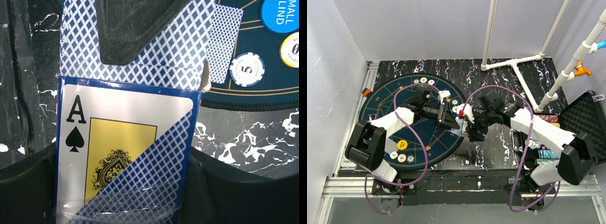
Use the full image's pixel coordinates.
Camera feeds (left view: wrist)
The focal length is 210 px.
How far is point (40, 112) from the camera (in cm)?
28.3
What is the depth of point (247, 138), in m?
0.261
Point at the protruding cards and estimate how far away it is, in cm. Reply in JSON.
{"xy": [76, 41], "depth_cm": 9.2}
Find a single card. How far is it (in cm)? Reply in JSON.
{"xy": [226, 41], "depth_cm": 24.4}
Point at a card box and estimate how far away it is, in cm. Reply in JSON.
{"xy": [120, 132], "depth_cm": 9.5}
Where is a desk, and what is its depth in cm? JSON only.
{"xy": [255, 137], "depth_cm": 26.0}
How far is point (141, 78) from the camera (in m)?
0.090
